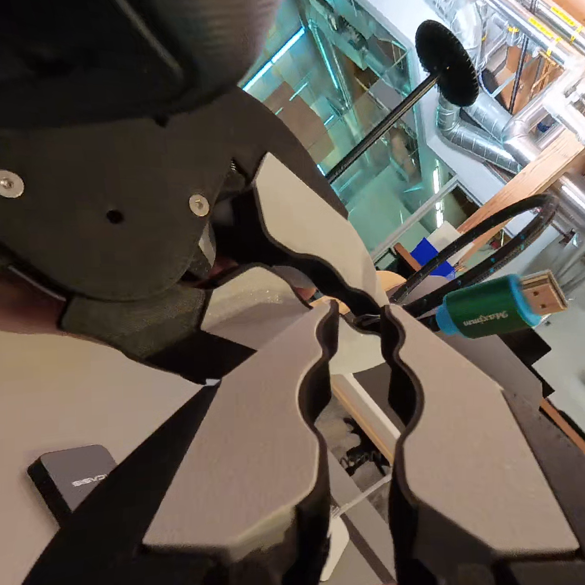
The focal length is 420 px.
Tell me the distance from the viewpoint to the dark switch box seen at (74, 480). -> approximately 32.6 centimetres
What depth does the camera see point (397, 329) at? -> approximately 11.4 centimetres
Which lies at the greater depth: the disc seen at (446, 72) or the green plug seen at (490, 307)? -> the disc
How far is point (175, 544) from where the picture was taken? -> approximately 6.3 centimetres
